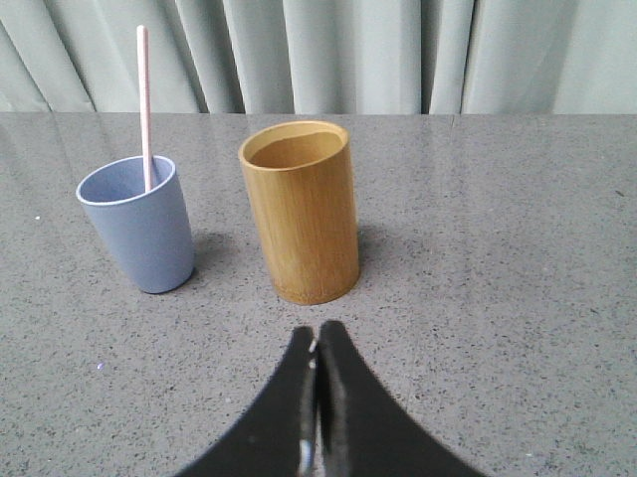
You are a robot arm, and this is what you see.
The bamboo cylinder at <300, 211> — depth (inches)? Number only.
13.5
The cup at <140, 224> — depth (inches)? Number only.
15.0
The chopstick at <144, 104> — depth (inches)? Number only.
16.0
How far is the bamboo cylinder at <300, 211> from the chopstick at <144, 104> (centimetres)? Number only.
17.0
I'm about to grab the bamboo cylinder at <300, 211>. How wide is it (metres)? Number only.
0.076
